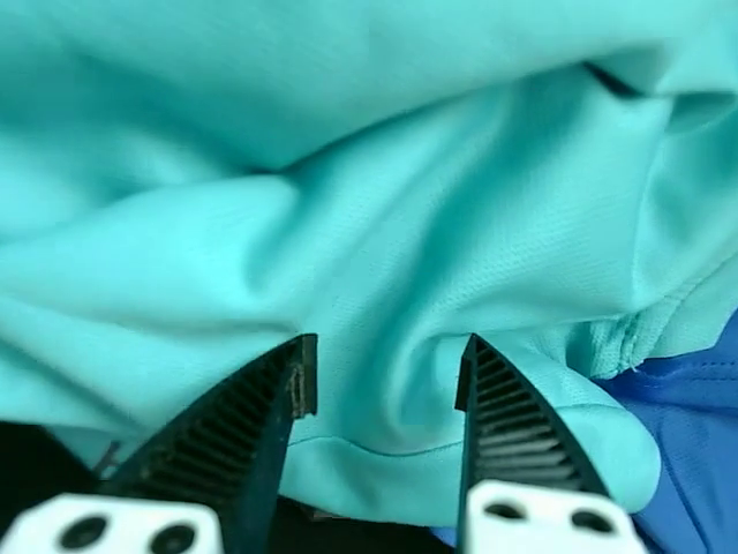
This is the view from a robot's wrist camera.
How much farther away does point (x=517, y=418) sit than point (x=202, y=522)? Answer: about 22mm
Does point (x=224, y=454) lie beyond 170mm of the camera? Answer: no
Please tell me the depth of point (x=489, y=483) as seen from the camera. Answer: about 81mm
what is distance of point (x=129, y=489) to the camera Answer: about 82mm
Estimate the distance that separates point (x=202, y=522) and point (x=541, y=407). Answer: about 61mm
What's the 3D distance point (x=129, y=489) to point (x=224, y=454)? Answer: about 16mm
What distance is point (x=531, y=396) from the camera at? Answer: about 100mm
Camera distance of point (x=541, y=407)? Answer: about 97mm
